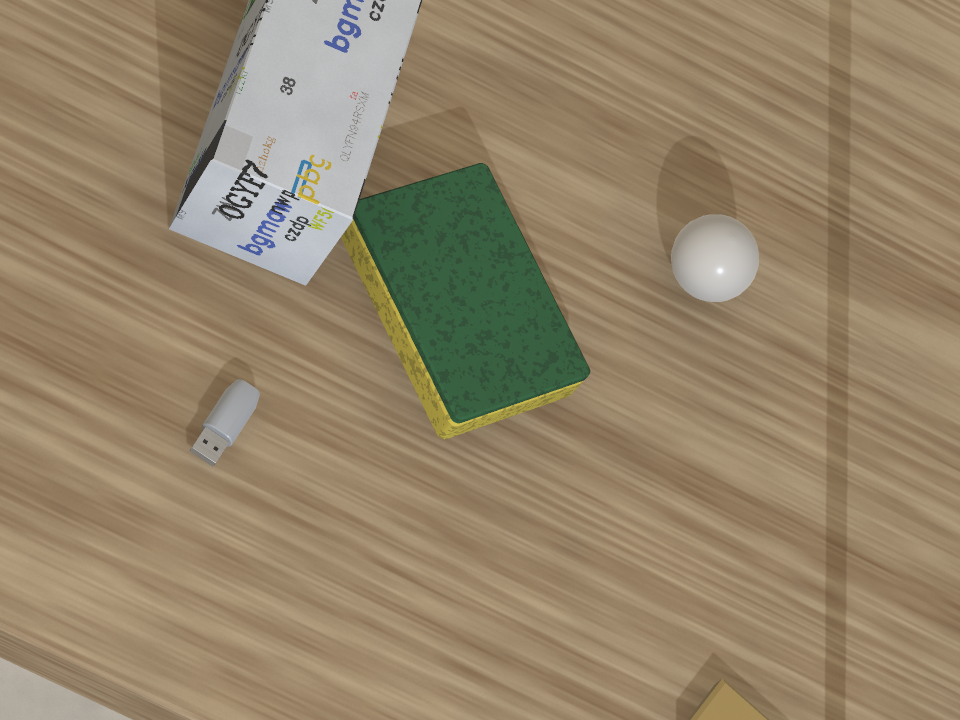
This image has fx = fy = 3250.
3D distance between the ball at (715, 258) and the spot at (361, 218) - 0.5 ft.
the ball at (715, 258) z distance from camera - 4.8 ft.
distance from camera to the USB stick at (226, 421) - 4.5 ft.
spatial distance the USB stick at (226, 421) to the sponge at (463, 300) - 0.4 ft.
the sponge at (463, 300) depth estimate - 4.6 ft.
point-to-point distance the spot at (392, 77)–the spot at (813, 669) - 1.0 ft.
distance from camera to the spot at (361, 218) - 4.6 ft.
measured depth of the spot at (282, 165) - 4.4 ft.
